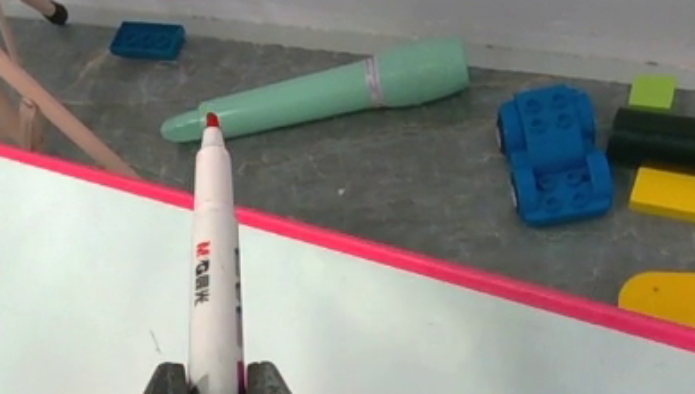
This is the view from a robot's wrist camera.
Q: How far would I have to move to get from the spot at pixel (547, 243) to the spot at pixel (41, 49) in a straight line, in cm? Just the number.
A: 49.7
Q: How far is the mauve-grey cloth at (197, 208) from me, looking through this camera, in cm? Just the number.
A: Not found
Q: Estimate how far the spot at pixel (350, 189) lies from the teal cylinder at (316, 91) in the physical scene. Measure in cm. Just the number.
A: 7.8
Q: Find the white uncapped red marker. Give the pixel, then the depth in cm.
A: (211, 252), 14.9 cm
